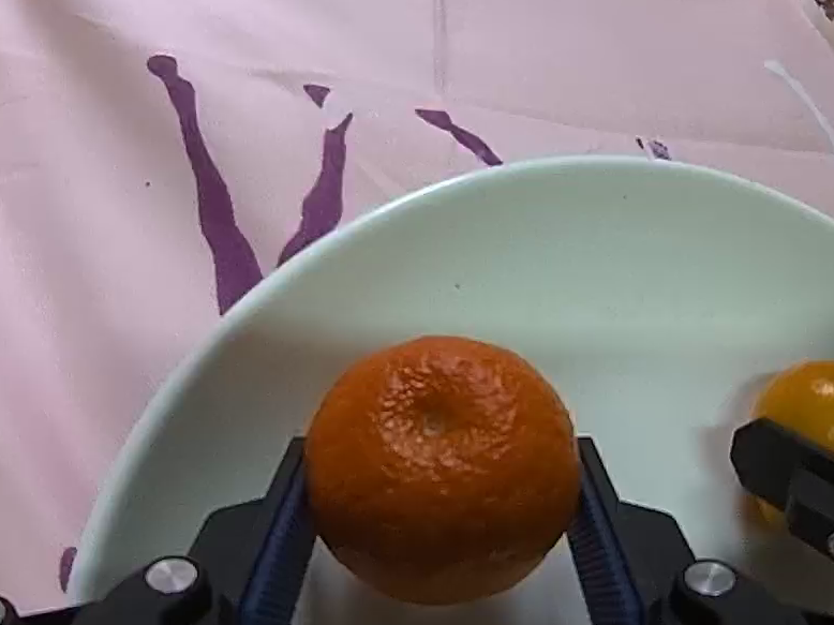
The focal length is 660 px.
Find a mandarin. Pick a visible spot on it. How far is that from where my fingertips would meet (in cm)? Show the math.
Where the fingertips would meet: at (439, 455), depth ≈ 13.1 cm
Mandarin: at (437, 452), depth ≈ 9.2 cm
Forward = object depth - fingertip depth = 9.2 - 13.1 = -3.9 cm
Right of the fingertips ≈ 0.0 cm
Down from the fingertips ≈ -1.1 cm
Straight-line distance = sqrt(forward^2 + right^2 + down^2) = sqrt((-3.9)^2 + 0.0^2 + (-1.1)^2) = 4.1 cm
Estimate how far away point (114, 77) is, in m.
0.183
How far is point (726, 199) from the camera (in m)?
0.162
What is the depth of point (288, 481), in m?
0.100
